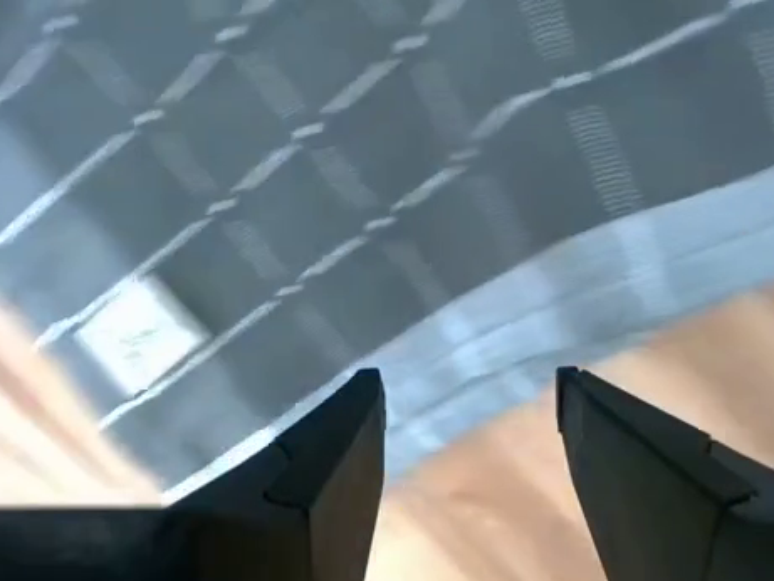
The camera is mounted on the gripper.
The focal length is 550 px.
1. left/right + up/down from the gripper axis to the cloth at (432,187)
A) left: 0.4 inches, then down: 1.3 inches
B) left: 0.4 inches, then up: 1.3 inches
B)
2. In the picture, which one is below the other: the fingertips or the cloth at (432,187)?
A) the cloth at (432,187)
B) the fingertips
B)
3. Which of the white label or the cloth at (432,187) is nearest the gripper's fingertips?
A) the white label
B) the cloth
B)
